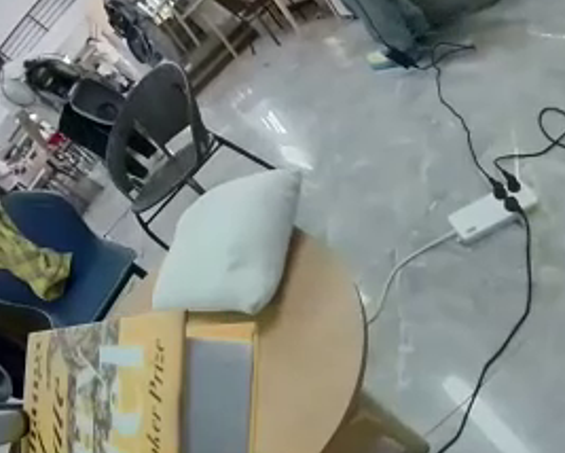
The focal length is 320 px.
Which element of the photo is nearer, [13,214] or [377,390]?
[377,390]

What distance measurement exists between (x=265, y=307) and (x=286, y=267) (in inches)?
2.29

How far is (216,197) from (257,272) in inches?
5.15

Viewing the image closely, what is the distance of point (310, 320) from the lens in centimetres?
33.9

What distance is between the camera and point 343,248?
102.2cm

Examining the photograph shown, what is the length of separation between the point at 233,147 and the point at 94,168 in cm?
353.1

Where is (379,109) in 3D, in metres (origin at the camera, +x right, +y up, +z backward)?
(0.413, 0.492, -1.401)

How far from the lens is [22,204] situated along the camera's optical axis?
919 mm

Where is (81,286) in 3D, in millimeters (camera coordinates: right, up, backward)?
(-661, -179, -912)

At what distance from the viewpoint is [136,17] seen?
333.8 centimetres

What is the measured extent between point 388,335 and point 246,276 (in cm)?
53.6

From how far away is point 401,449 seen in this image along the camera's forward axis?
54.8cm

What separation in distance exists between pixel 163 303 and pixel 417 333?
57.6 centimetres

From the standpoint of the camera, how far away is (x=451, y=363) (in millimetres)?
637

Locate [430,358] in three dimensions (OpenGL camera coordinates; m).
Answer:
(0.335, -0.268, -0.666)

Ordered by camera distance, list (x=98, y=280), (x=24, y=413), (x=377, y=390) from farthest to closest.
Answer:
(x=98, y=280) > (x=377, y=390) > (x=24, y=413)

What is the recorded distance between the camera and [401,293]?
815mm

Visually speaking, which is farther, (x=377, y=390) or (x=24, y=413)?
(x=377, y=390)

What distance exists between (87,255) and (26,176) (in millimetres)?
3733

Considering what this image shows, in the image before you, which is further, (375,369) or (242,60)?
(242,60)

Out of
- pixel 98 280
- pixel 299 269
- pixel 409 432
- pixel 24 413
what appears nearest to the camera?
pixel 24 413

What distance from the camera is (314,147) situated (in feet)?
4.916

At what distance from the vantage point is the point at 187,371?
0.083 metres
